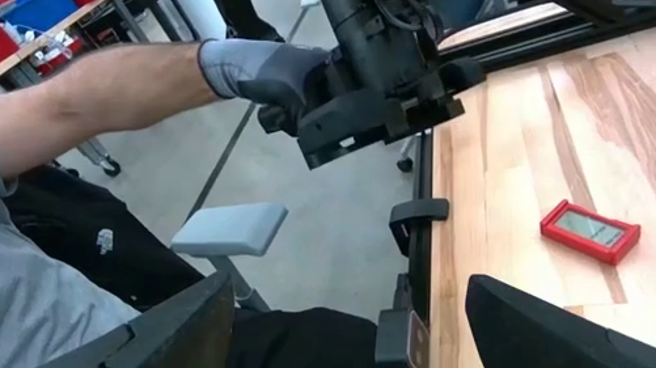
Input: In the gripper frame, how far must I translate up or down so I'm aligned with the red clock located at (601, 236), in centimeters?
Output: The gripper should go 7.7 cm down.
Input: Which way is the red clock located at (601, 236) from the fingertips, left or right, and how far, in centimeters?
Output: About 21.9 cm right, I think.
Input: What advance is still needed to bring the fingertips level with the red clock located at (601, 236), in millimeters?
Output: Estimated 214 mm.
